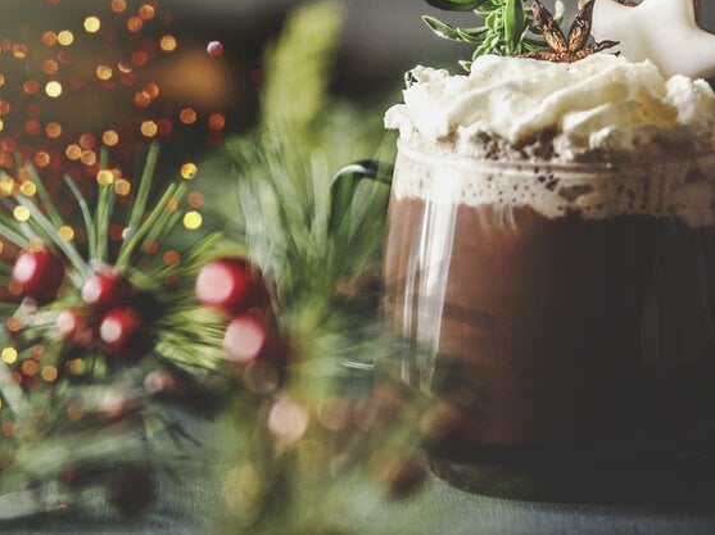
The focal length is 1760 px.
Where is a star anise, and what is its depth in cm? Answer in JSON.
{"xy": [573, 39], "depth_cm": 41.7}
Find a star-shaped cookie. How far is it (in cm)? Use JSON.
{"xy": [666, 30], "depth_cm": 42.2}
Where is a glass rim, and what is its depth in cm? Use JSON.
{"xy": [574, 164], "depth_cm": 37.2}
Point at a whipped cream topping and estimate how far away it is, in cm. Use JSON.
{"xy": [561, 109], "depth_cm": 37.5}
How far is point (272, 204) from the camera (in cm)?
41.4
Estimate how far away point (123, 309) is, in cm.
36.4
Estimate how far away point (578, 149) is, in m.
0.372
